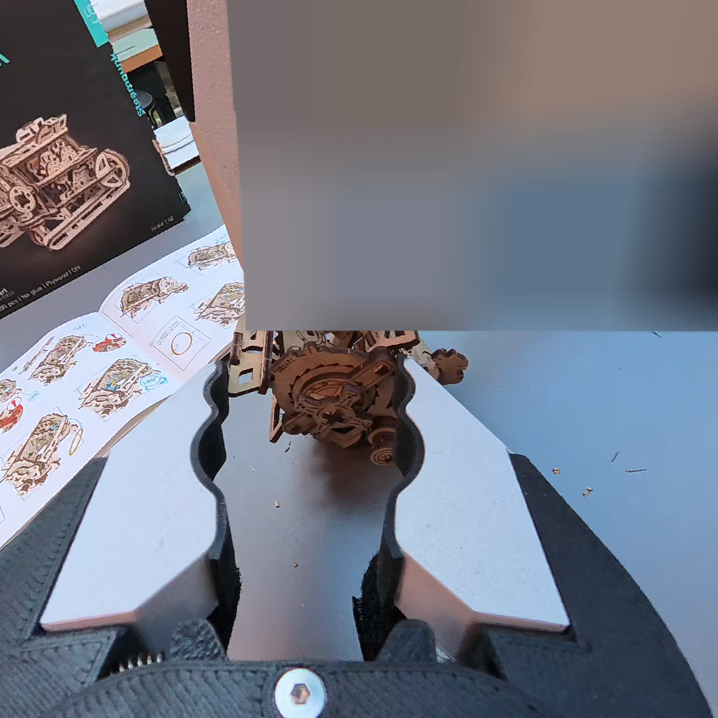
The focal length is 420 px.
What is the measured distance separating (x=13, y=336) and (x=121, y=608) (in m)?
0.361

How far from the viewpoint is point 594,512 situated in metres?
0.161

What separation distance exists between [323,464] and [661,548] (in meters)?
0.126

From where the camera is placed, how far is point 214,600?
0.224ft

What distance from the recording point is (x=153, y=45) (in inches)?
59.06

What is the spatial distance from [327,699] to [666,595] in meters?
0.142

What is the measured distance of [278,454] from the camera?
0.200m

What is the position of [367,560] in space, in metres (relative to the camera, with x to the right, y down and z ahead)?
(0.002, 0.080, 0.159)

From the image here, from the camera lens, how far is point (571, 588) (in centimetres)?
6.6

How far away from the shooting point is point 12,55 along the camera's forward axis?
0.275 metres

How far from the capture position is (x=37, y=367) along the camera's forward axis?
0.874ft

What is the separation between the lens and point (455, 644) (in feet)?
0.208

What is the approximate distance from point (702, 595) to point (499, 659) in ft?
0.411

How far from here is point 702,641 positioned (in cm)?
13.0

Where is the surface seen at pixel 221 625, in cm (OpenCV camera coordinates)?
(-5.3, 10.3, 14.8)

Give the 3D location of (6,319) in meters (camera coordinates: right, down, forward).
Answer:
(-0.302, -0.031, 0.336)

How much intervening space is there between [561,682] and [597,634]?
0.033 ft

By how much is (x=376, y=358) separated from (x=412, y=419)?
0.041 metres
